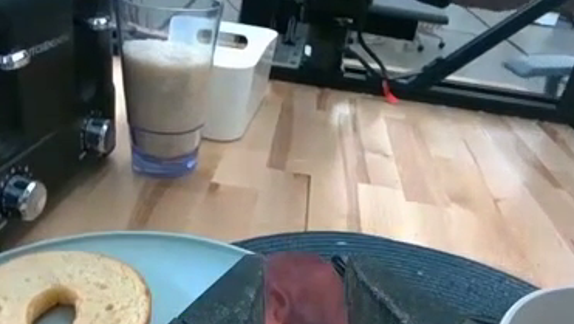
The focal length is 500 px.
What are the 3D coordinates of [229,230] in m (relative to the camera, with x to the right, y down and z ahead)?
(-0.044, 0.051, 0.374)

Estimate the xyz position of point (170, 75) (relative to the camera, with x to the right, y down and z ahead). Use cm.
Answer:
(-9.0, -6.6, 38.4)

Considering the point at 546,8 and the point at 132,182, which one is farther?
the point at 546,8

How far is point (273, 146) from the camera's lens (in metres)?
0.52

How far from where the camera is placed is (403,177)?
499mm

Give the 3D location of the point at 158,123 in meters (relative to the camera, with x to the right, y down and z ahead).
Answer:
(-0.105, -0.031, 0.405)

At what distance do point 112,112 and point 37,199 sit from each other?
130 mm

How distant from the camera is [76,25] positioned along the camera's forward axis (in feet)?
1.11

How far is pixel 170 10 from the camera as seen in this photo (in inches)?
14.15

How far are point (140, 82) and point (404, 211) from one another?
24.5 centimetres

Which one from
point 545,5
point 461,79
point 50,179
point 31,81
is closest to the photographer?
point 31,81

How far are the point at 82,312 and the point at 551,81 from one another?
2.430ft

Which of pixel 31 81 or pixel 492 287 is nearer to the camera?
pixel 31 81

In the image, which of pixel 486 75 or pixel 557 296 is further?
pixel 486 75

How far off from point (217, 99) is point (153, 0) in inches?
4.62

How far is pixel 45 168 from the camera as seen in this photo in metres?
0.33

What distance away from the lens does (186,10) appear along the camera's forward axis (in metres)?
0.36

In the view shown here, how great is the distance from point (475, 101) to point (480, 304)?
0.45 m

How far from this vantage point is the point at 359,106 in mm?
675

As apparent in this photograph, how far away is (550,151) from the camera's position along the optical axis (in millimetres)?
623

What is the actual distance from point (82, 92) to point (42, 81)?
0.06 m

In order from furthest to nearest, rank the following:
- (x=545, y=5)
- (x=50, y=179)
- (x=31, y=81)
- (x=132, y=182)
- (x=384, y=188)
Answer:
(x=545, y=5)
(x=384, y=188)
(x=132, y=182)
(x=50, y=179)
(x=31, y=81)

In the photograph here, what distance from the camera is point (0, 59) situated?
9.87 inches
